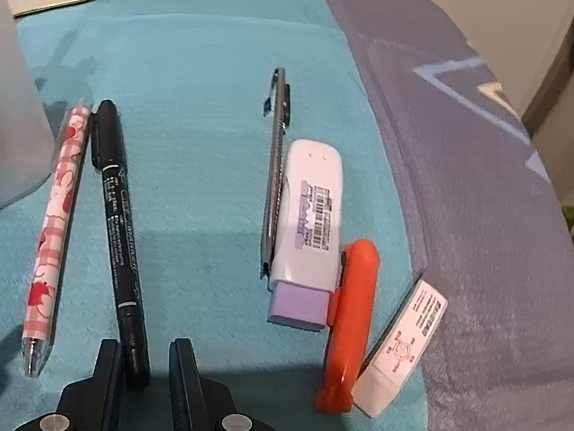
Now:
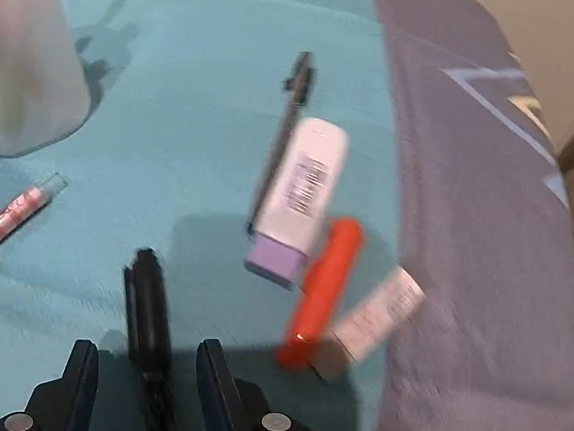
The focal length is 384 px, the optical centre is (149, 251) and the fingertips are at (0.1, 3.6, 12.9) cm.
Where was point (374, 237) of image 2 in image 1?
[387, 254]
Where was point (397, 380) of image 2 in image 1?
[438, 395]
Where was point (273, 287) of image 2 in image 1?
[306, 335]
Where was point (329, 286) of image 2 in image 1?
[358, 318]
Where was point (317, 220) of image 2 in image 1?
[335, 252]
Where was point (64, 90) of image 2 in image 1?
[28, 136]
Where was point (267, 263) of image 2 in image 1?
[298, 313]
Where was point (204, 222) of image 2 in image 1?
[210, 270]
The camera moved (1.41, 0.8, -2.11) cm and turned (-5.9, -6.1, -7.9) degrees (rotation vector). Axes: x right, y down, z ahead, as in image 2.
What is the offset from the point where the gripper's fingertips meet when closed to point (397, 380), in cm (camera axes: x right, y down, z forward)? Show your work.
Same point in image 1: (438, 395)
Lens distortion: too large to triangulate
Depth ≈ 12.0 cm
Right of the camera ≈ 9.6 cm
Down from the camera ≈ 5.0 cm
From the fingertips = (right, down, depth) - fingertips = (9.6, 5.0, 12.0) - (0.1, 3.6, 12.9) = (9.5, 1.4, -0.9) cm
Between the fingers? no
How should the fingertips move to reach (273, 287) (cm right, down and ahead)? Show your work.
Same point in image 1: (306, 335)
Lens distortion: noticeable, but triangulation still works here
Corrected for the turn = (306, 335) rotated by (5.9, 6.1, 7.9) degrees = (341, 322)
Shift in x = 341 - 273 = 68 px
Pixels from centre = 341 - 149 = 192 px
Depth = (focal length · move right - pixels from centre · move ahead) / shift = (384 · 1.41 - 192 · (-2.11)) / 68 = (541.44 - (-405.12)) / 68 = 946.56 / 68 = 13.9 cm
Right of the camera ≈ 4.7 cm
Down from the camera ≈ 1.4 cm
From the fingertips = (right, down, depth) - fingertips = (4.7, 1.4, 13.9) - (0.1, 3.6, 12.9) = (4.6, -2.2, 1.0) cm
Between the fingers? no
